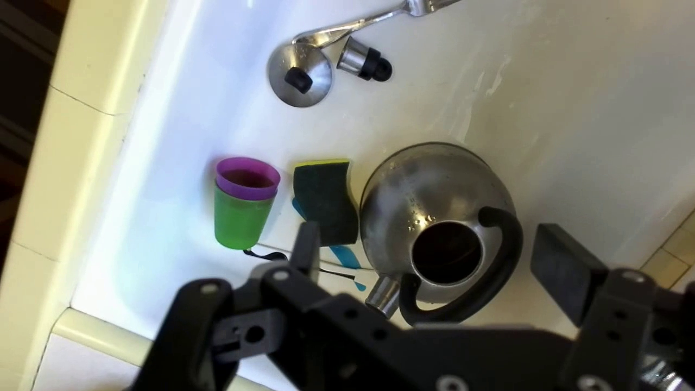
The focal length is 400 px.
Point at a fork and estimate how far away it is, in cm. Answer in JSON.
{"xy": [327, 36], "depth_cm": 46.8}
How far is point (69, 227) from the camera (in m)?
0.36
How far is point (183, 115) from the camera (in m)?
0.50
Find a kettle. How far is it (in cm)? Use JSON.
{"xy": [440, 227], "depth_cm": 43.2}
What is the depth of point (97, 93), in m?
0.32
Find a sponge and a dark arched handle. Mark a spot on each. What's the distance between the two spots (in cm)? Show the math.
Sponge: pixel (319, 185), depth ≈ 51.1 cm
Dark arched handle: pixel (454, 311), depth ≈ 32.7 cm
Gap in the image plane ≈ 16.6 cm
Depth gap = 51.1 - 32.7 = 18.4 cm
Distance = sqrt(gap in the image plane^2 + depth gap^2) = sqrt(16.6^2 + 18.4^2) = 24.8 cm
